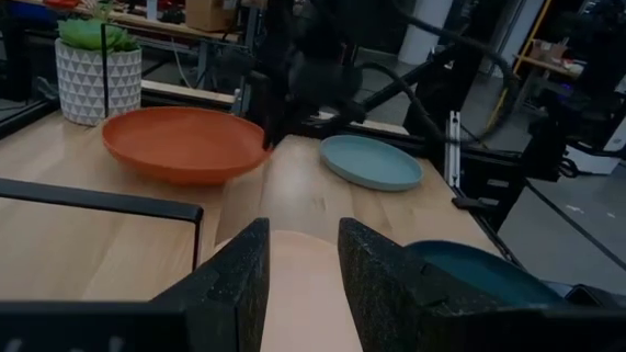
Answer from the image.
which direction does the orange plate at (188, 145) need to go to line up with the gripper, right or left as seen in the picture?
Answer: Right.
Considering only up and down in the image, which one takes the gripper away from the cream plate at (302, 303)?
Answer: Up.
When the orange plate at (188, 145) is moved to the cream plate at (302, 303), is the motion up or down in the image?
Answer: Down.
Someone wants to drag the cream plate at (302, 303) to the orange plate at (188, 145). Do they drag it right or left in the picture?
Answer: Left.
If we drive the gripper forward 61 centimetres, do the fingertips stop short of the point where they'd be even with the orange plate at (188, 145)? Reply YES or NO.
Answer: NO.
To end up at the cream plate at (302, 303), does the orange plate at (188, 145) have to move farther from the camera or closer to it?
Answer: Closer.
